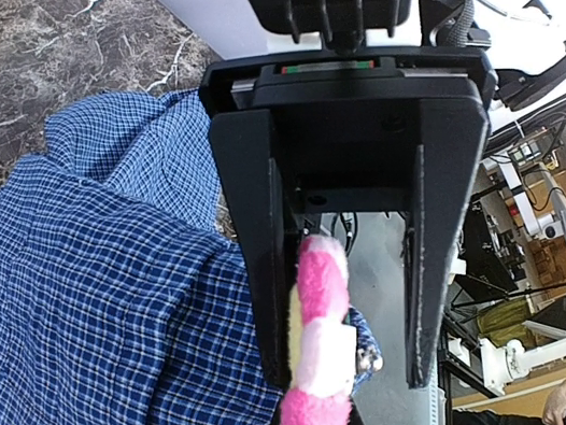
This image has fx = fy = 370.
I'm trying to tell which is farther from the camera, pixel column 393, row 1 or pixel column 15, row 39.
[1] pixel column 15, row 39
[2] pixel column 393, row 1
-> 1
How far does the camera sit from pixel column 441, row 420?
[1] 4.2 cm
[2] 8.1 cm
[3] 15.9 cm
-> 2
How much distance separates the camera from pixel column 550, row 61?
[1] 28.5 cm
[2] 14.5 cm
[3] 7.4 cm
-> 1
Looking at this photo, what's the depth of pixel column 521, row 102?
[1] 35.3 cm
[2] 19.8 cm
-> 1
